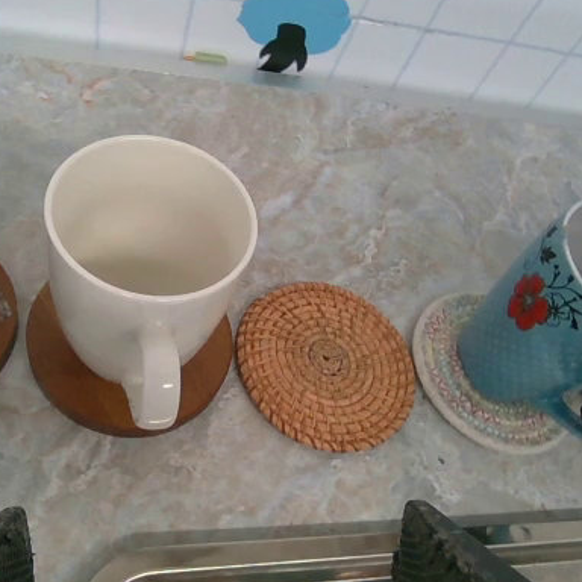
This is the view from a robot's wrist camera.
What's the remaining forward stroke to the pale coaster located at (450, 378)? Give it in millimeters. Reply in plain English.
Projected onto the approach axis, the distance from the fingertips to the pale coaster located at (450, 378) comes to 226 mm.

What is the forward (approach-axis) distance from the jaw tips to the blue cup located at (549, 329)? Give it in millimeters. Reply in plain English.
Along where the gripper points, the separation between its tips and the blue cup located at (549, 329) is 179 mm.

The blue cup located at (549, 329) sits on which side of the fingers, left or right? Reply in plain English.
Compared with the jaws, the blue cup located at (549, 329) is off to the right.

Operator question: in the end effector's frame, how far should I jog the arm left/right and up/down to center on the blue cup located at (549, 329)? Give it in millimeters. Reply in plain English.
Aligning the claw with the blue cup located at (549, 329) in the tool frame takes 160 mm to the right and 54 mm down.

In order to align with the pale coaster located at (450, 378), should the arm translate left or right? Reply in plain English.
For alignment with the pale coaster located at (450, 378), the direction of travel is right.

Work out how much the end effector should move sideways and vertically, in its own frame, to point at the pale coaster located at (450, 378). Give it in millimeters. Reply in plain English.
To center the pale coaster located at (450, 378) on the tool axis, the gripper moves 141 mm to the right and 110 mm down.

